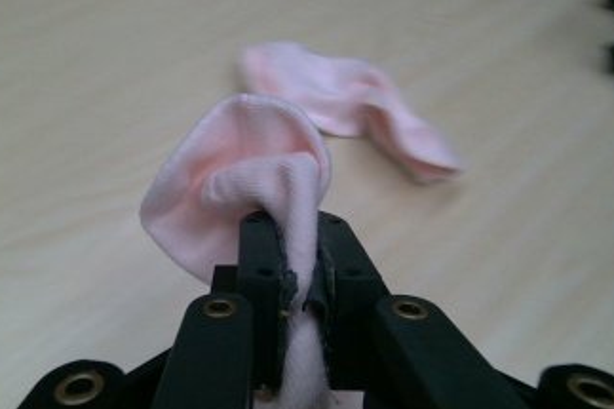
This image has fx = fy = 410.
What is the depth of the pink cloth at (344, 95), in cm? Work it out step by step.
Real span ≈ 14.6 cm
Edge pixels: (253, 47), (454, 154)
Span in pixels = sqrt((454 - 253)^2 + (154 - 47)^2) = 228 px
Distance from the camera = focal length * real span / span in pixels = 410 * 14.6 / 228 = 26.3 cm
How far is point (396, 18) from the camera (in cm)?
33.3
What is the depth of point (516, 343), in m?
0.198
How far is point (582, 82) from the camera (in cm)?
30.6
